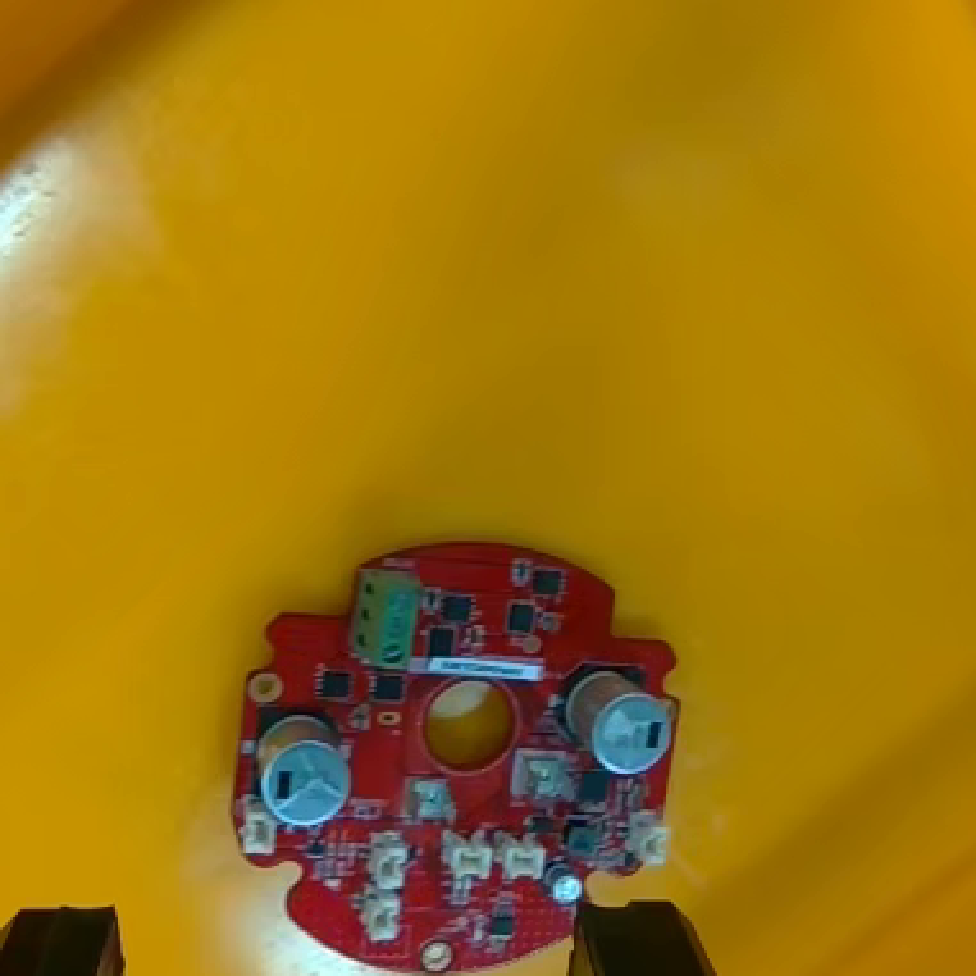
**Question:** Tell me if the circuit board at (452, 759) is wider than 200 millimeters.
**Answer:** no

